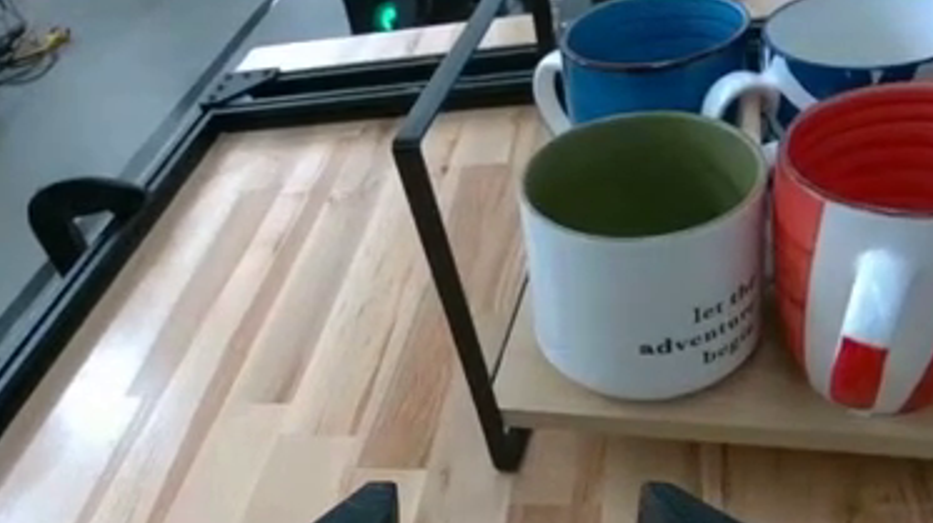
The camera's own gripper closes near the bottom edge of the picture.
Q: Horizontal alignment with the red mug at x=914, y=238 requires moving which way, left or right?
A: Right
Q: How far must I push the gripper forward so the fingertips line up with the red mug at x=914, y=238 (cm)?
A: 15.2 centimetres
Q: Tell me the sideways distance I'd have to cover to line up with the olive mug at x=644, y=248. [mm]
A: Right: 57 millimetres
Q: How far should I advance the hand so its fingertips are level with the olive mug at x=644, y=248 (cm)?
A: 19.3 centimetres
